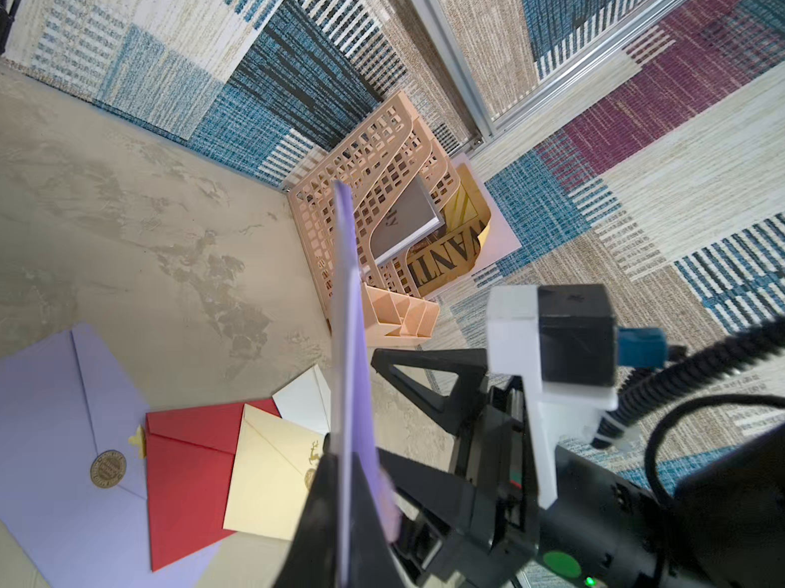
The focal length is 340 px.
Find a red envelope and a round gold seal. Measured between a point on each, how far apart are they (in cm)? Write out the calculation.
Red envelope: at (193, 436), depth ≈ 31.7 cm
Round gold seal: at (109, 464), depth ≈ 26.2 cm
Offset in the image plane ≈ 4.1 cm
Depth offset = 31.7 - 26.2 = 5.5 cm
Distance = sqrt(offset in the image plane^2 + depth offset^2) = sqrt(4.1^2 + 5.5^2) = 6.9 cm
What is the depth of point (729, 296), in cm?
55.1
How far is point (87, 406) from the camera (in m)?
0.27
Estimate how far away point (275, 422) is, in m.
0.40
